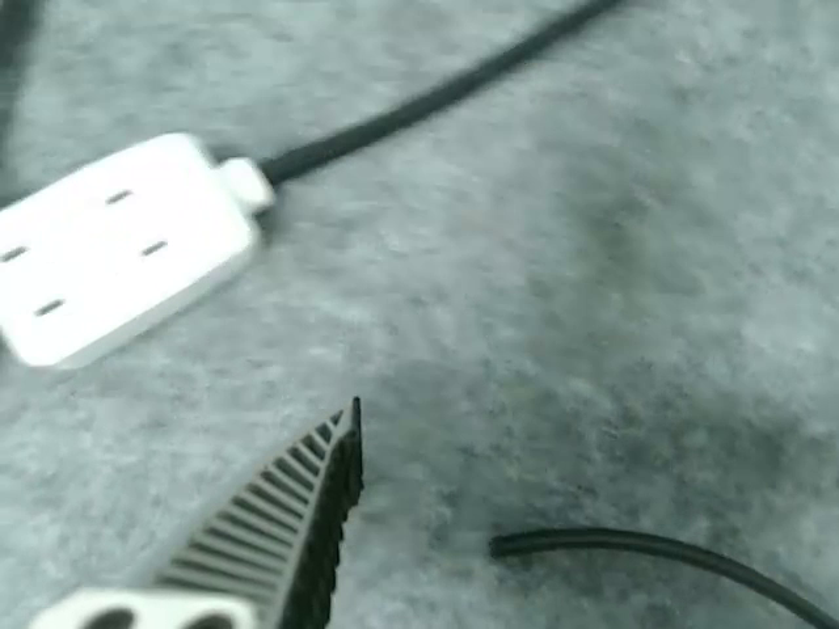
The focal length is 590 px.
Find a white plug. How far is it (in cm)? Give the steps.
Pixel: (118, 245)
Opposite edges: (86, 165), (166, 316)
Size in the image = √((166 − 86)² + (316 − 165)²) = 171 px
True size ≈ 3.2 cm
Depth = focal length × true size / size in the image = 590 × 3.2 / 171 = 11.0 cm
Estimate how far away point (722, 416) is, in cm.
14.7
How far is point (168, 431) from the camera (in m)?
0.132
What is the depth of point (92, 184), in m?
0.114
